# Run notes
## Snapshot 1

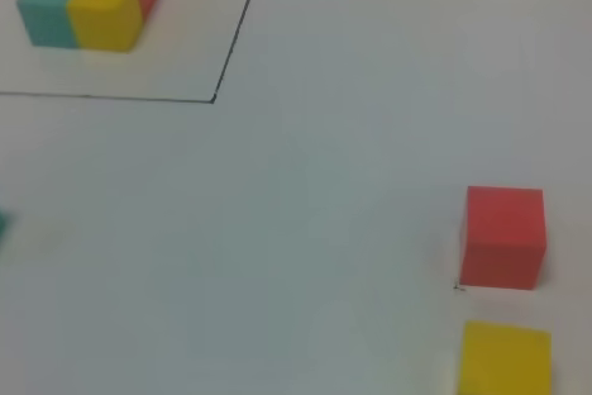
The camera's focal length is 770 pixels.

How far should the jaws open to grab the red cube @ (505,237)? 1.6 in
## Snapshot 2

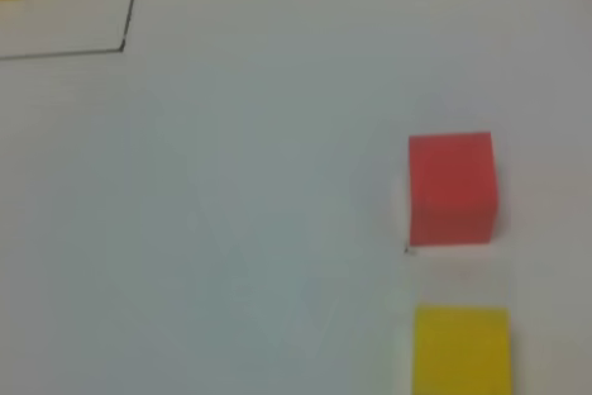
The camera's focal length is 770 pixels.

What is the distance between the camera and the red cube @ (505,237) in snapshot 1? 16.0 in
